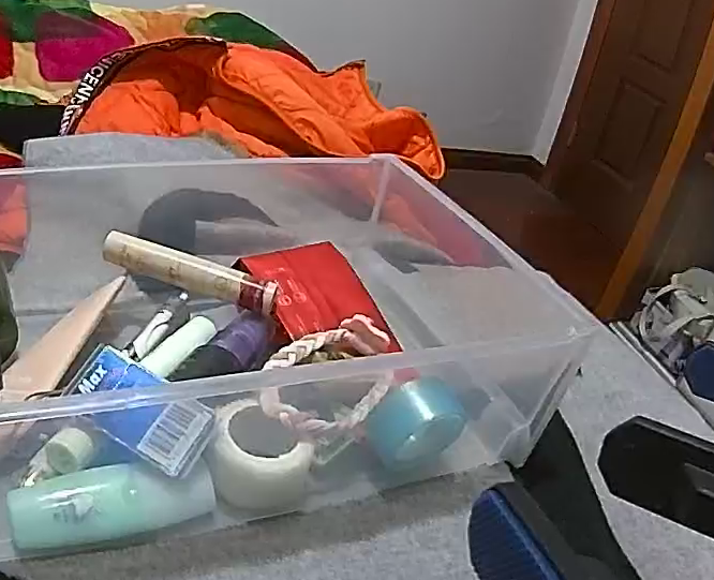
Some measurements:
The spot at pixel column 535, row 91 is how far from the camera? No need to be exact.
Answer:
about 2.5 metres
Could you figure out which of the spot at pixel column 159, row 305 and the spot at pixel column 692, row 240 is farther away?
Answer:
the spot at pixel column 692, row 240
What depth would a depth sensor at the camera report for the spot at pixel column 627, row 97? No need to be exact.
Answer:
about 2.2 metres
